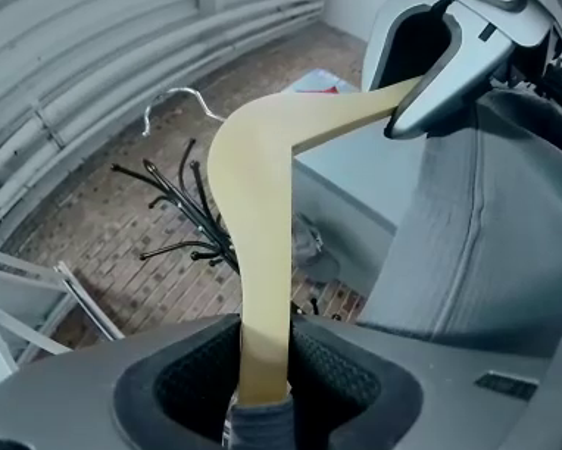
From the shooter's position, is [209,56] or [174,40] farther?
[209,56]

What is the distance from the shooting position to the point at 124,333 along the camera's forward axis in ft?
2.67

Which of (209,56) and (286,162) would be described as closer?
(286,162)

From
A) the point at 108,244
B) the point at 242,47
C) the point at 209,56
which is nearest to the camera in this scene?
the point at 108,244

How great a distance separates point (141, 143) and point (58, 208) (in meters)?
0.65

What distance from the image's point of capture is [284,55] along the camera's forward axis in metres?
1.85

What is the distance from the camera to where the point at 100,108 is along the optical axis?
91.9 cm

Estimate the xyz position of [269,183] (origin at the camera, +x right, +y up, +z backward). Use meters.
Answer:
(-0.005, 0.021, -0.108)

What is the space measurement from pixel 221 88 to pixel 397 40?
1731 mm

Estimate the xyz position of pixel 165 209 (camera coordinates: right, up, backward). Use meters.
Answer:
(-0.601, 0.076, -1.064)

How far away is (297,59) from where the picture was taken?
1859 millimetres

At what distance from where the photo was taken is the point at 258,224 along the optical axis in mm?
103

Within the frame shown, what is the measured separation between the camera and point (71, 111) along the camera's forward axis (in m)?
0.79

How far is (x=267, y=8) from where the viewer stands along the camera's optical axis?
1.46m

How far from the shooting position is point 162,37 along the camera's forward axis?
0.97 meters

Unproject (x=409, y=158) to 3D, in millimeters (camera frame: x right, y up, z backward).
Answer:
(417, 209, -650)

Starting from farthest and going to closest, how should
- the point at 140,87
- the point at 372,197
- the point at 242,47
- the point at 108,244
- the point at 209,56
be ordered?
the point at 242,47 → the point at 209,56 → the point at 140,87 → the point at 108,244 → the point at 372,197

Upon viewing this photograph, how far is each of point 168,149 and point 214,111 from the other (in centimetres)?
44.5

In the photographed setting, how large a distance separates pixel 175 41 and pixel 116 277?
4.687 ft

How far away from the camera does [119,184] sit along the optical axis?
3.458ft

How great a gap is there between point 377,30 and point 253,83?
1788 mm

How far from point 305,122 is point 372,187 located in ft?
1.68

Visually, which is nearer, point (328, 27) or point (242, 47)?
point (242, 47)
